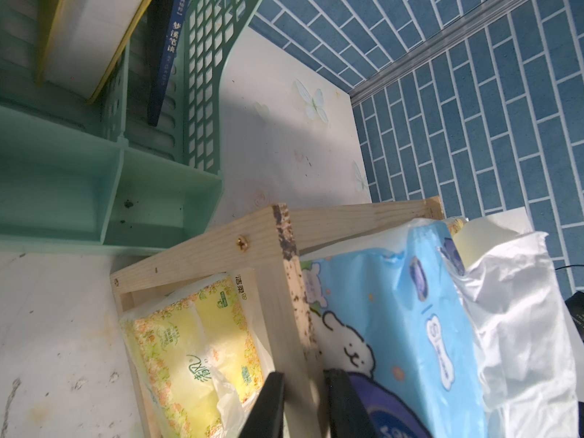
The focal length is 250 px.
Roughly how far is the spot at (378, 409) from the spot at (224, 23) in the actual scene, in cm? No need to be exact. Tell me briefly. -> Around 34 centimeters.
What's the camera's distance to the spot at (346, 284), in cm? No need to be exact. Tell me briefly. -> Its depth is about 9 centimeters.
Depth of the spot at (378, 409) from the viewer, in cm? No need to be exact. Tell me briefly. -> The camera is 8 centimeters from the spot at (378, 409).
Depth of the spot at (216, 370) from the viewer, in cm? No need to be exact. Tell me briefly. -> Close to 22 centimeters.
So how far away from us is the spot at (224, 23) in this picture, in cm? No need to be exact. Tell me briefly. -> Around 28 centimeters.
